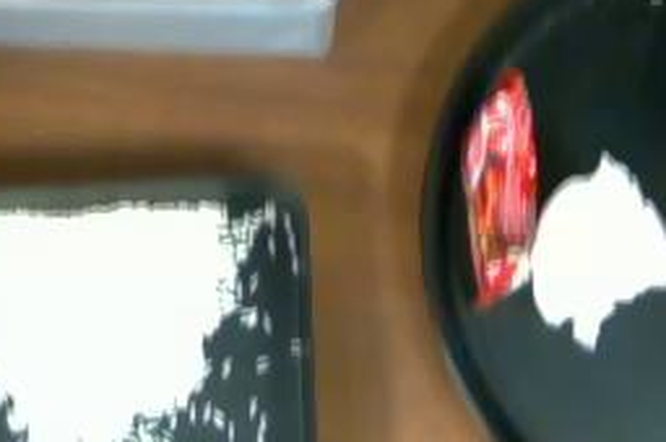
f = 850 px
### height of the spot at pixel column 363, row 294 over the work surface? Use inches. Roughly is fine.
0 in.

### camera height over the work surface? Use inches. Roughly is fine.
18 in.

